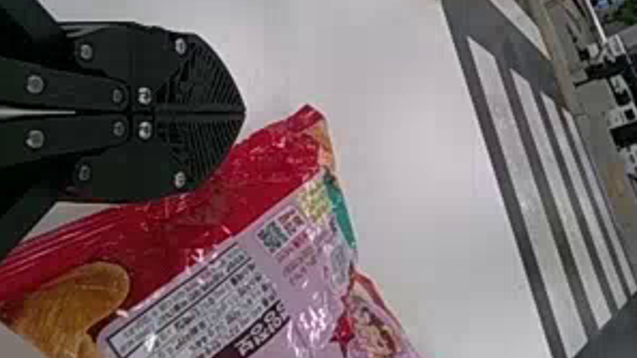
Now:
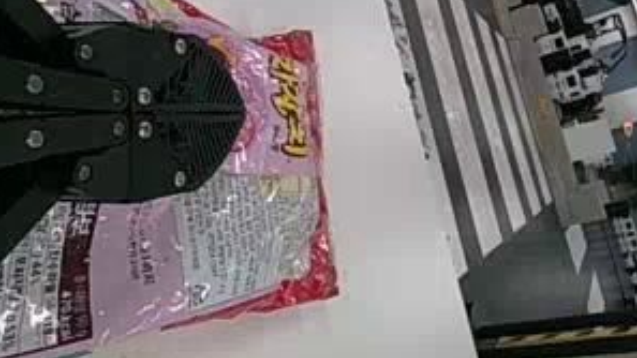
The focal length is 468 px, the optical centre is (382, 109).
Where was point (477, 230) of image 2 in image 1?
[559, 330]
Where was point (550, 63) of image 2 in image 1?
[621, 136]
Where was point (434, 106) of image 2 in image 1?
[510, 200]
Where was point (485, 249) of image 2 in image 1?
[570, 353]
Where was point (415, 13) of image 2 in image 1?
[482, 101]
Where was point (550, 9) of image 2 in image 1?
[617, 81]
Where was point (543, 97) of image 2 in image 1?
[618, 174]
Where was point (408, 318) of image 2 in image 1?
out of view
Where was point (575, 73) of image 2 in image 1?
out of view
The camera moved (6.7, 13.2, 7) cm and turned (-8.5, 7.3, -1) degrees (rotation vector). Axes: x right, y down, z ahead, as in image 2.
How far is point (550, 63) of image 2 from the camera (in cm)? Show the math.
Match in image 1: (621, 136)
Lens distortion: small
Without the rotation = (621, 136) rotated by (8.5, -7.3, 1) degrees = (550, 70)
Parallax in y = 70 - 63 = 7 px, too small to triangulate
Estimated depth: about 887.8 cm
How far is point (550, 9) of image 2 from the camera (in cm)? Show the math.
Match in image 1: (617, 81)
Lens distortion: small
Without the rotation = (617, 81) rotated by (8.5, -7.3, 1) degrees = (551, 17)
Parallax in y = 17 - 9 = 8 px, too small to triangulate
Estimated depth: about 869.8 cm
